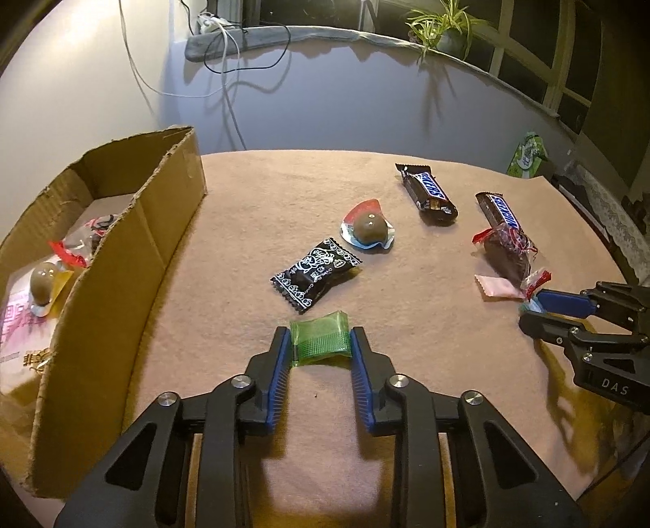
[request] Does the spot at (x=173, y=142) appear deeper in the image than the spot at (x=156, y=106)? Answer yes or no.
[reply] No.
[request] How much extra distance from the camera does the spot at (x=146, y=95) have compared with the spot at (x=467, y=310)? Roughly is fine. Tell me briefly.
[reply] by 0.18 m
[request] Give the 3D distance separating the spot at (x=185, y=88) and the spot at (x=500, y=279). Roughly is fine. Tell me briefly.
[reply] ~0.73 m
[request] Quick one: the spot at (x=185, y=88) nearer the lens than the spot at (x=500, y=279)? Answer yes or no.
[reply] No.
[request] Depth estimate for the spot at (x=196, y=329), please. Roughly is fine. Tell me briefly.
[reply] It's roughly 0.12 m from the lens.
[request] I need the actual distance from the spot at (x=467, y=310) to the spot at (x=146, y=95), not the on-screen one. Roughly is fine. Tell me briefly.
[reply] roughly 0.63 m
